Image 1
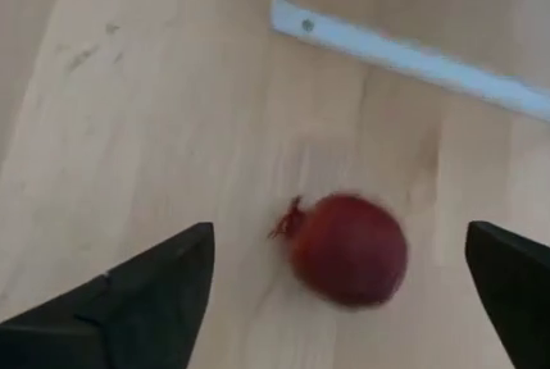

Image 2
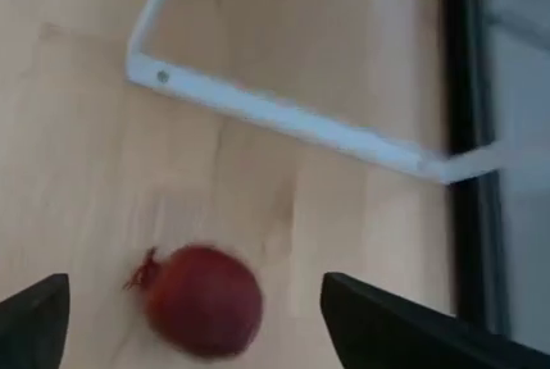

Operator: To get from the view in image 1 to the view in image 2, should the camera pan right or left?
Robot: right
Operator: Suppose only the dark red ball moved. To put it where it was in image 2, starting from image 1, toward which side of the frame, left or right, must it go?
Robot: left
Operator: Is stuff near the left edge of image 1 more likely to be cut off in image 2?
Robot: yes
